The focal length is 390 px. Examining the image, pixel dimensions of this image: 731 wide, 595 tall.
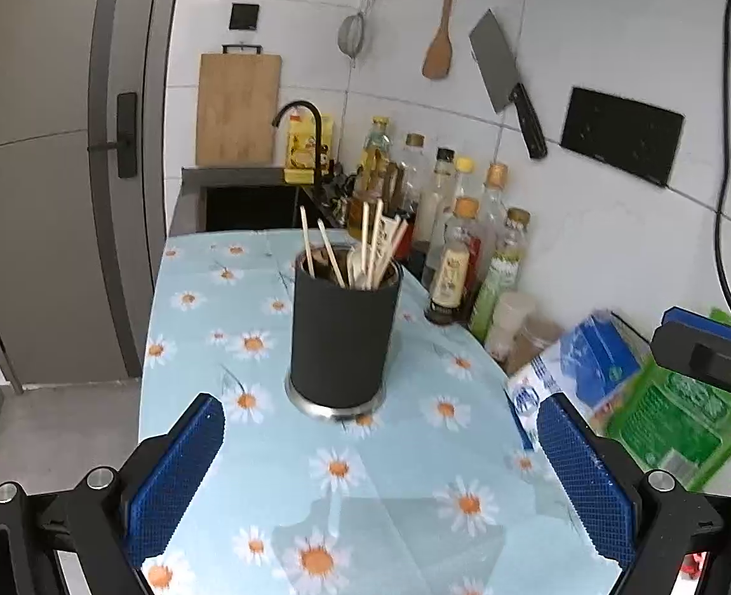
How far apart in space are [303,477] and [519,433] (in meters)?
0.254

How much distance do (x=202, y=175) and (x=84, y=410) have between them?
1.096 metres

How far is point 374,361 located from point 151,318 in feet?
1.144

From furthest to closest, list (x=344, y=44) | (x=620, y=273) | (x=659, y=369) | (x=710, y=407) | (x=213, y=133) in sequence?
(x=213, y=133) > (x=344, y=44) > (x=620, y=273) > (x=659, y=369) > (x=710, y=407)

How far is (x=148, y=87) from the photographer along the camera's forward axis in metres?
0.959

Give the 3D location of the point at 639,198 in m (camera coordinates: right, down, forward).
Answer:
(0.316, -0.113, 0.362)

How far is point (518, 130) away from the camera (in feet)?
1.750

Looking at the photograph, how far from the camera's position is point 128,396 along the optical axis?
141.5 cm

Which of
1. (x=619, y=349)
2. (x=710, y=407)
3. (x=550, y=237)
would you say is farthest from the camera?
(x=550, y=237)

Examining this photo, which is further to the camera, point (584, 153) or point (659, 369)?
point (584, 153)

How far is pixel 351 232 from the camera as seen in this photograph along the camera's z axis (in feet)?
2.912

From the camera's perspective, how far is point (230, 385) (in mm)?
441

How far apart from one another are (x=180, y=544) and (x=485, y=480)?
30.2 centimetres

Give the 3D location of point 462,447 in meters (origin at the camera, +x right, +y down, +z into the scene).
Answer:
(0.105, 0.165, 0.401)

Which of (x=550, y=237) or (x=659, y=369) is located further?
(x=550, y=237)

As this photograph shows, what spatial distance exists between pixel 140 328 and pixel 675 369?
162.0cm

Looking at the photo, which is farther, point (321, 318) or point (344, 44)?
point (344, 44)

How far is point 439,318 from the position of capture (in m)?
0.605

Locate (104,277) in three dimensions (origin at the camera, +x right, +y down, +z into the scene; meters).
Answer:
(-0.966, -0.068, 1.217)

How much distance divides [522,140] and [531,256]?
0.585ft

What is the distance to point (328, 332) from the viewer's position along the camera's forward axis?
1.207 ft

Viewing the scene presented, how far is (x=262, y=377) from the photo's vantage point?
1.512 ft

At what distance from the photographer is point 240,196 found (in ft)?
3.820
